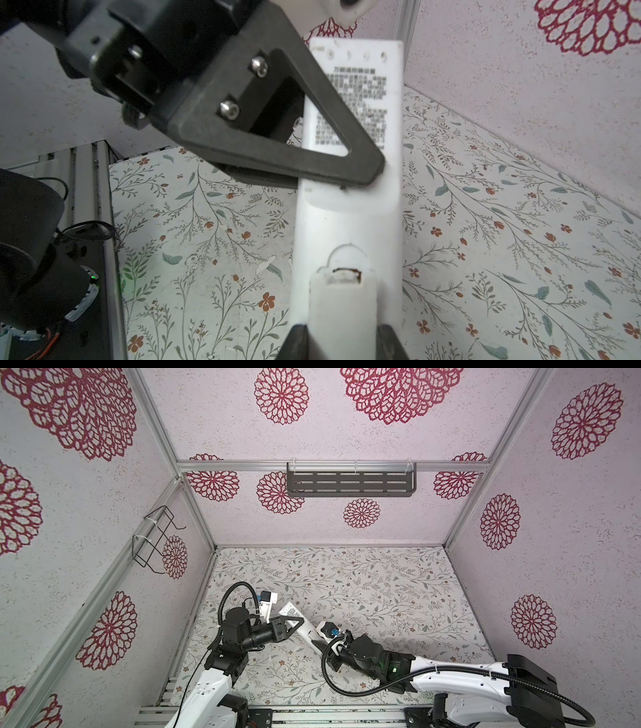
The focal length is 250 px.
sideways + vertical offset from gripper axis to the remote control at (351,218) 0.2 inches to the right and 1.2 inches up should do it.
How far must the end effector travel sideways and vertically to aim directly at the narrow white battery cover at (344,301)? Move the gripper 0.1 inches to the right and 0.7 inches up.
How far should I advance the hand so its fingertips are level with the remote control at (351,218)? I'd say 1.2 inches.
